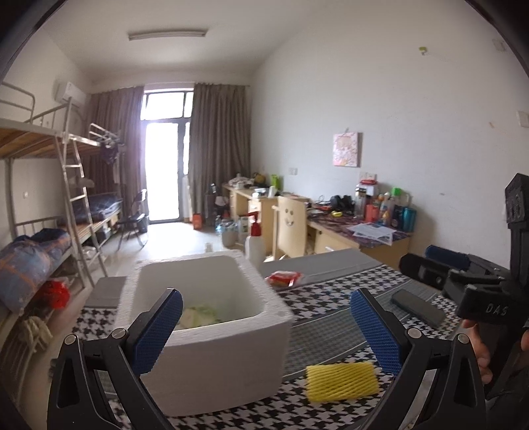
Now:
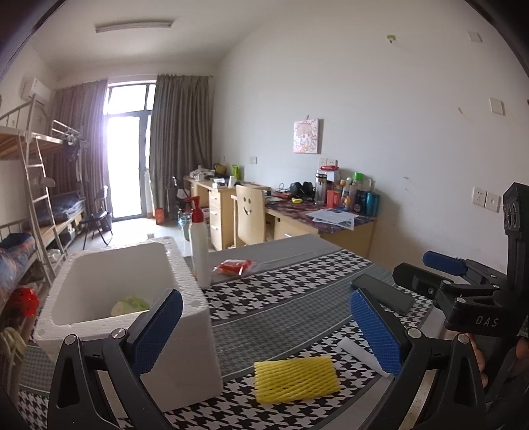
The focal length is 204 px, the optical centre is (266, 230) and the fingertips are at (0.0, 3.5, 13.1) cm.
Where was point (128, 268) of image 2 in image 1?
[195, 276]
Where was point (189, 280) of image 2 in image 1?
[271, 293]
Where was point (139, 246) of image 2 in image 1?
[208, 258]
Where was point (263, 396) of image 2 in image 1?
[314, 395]
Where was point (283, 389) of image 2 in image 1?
[332, 390]
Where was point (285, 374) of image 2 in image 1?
[333, 376]
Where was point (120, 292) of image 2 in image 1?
[188, 300]
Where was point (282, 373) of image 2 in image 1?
[331, 376]
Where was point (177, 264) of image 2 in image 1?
[254, 278]
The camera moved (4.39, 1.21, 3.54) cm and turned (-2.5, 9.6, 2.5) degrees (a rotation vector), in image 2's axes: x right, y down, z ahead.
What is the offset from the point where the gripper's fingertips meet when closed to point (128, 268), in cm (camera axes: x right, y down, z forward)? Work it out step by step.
Match in image 1: (195, 276)
Lens distortion: too large to triangulate
Estimated depth ≈ 23.6 cm
Right of the camera ≈ -19.3 cm
Down from the camera ≈ 5.4 cm
From the fingertips = (right, down, depth) - fingertips = (-19.3, 5.4, 23.6) - (0.0, 3.5, 13.1) = (-19.3, 1.9, 10.5) cm
If I closed now, would that point be between the fingertips? no
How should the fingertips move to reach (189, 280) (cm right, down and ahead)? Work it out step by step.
Match in image 1: (271, 293)
Lens distortion: too large to triangulate
Estimated depth ≈ 18.1 cm
Right of the camera ≈ -7.3 cm
Down from the camera ≈ 4.8 cm
From the fingertips = (right, down, depth) - fingertips = (-7.3, 4.8, 18.1) - (0.0, 3.5, 13.1) = (-7.3, 1.3, 5.0) cm
If I closed now, would that point be between the fingertips? no
